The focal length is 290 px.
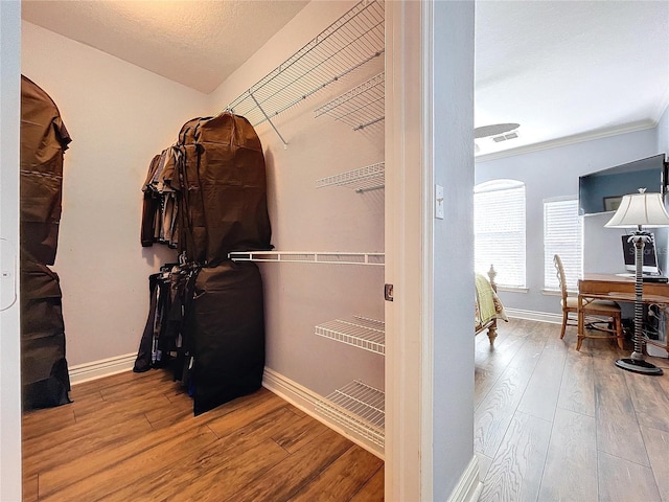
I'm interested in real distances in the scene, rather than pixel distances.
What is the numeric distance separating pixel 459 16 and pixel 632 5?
61.5 inches

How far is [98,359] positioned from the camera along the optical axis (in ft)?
6.88

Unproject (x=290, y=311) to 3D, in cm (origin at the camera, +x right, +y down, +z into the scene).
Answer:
(-28, 38, 183)

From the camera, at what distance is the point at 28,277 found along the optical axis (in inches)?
61.7

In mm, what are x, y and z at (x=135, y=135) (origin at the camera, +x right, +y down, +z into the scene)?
(-1528, -886, 2242)

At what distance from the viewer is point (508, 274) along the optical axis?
4305 millimetres

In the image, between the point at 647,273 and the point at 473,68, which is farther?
the point at 647,273

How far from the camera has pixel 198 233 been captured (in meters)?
1.71

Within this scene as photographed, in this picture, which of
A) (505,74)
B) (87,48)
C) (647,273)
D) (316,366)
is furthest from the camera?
(647,273)

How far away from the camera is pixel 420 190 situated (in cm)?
82

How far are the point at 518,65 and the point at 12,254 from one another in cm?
300

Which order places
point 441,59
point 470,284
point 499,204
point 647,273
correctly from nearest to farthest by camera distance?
point 441,59 < point 470,284 < point 647,273 < point 499,204

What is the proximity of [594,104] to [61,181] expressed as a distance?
4.35 m

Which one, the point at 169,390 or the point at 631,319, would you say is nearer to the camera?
the point at 169,390

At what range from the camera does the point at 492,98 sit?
9.07 feet

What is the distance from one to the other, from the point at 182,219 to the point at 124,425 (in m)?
1.17

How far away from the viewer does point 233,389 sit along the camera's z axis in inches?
69.6

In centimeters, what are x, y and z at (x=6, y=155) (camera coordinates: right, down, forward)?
(-40, -12, 35)

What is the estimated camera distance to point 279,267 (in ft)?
6.18

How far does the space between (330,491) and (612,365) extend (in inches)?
103

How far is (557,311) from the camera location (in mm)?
3828

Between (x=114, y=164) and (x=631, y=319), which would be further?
(x=631, y=319)

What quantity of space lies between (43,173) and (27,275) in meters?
0.55
